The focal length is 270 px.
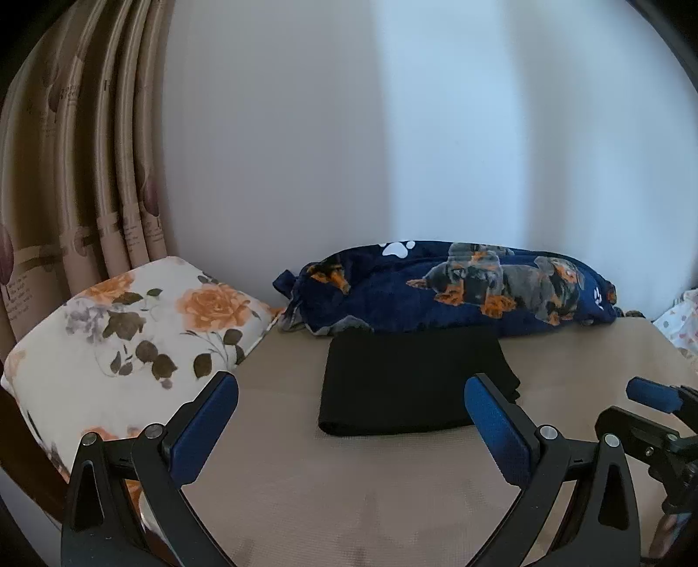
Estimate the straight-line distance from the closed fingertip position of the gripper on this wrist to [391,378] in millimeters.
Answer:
291

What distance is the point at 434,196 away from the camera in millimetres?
587

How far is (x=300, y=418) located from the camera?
368mm

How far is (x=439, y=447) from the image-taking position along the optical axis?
302mm

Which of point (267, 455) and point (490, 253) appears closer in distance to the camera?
point (267, 455)

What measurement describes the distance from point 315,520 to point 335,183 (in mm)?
655

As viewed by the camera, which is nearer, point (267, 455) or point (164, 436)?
point (164, 436)

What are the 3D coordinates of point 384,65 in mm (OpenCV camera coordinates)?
(81, -546, 460)

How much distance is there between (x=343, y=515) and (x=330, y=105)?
2.517ft

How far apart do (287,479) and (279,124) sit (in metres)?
0.735

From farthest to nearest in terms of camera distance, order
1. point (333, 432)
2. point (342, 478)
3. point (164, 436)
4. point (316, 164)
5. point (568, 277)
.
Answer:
point (316, 164) → point (568, 277) → point (333, 432) → point (342, 478) → point (164, 436)

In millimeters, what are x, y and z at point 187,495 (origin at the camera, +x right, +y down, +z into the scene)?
(-212, 261, 226)

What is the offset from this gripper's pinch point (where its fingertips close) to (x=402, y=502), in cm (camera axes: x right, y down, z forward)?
(6.0, 20.2, 10.4)

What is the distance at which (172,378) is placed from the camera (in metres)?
0.370

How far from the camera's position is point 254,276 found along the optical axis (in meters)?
0.764

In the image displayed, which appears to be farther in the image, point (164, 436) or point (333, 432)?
point (333, 432)

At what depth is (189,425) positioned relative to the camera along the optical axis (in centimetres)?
6.9

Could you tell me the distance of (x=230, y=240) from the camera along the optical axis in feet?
2.386

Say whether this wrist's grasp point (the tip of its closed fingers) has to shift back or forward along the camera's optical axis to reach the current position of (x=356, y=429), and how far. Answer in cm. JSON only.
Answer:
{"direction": "forward", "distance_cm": 19.7}

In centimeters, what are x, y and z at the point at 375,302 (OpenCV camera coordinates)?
(5.1, 1.4, 53.8)

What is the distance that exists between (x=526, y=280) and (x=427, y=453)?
414 millimetres

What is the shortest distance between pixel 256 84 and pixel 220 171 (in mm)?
270

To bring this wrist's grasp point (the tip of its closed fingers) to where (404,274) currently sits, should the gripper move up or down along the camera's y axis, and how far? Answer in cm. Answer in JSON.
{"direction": "up", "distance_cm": 8.0}

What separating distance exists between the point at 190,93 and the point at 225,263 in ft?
1.902

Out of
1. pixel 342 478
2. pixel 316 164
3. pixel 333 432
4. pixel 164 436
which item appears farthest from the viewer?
pixel 316 164

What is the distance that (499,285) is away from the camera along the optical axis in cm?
50.0

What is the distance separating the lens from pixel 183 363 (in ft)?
1.325
